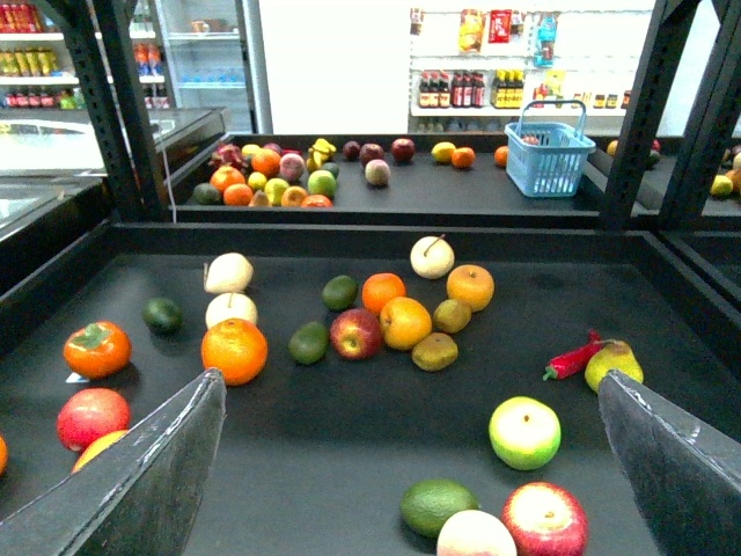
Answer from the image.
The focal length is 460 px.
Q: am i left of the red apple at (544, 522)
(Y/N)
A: Y
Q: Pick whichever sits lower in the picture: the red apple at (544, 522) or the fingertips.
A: the red apple at (544, 522)
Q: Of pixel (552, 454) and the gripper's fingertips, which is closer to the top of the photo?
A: the gripper's fingertips
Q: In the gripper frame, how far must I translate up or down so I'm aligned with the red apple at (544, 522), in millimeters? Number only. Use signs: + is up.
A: -348
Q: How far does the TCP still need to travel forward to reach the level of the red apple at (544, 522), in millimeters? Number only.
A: 189
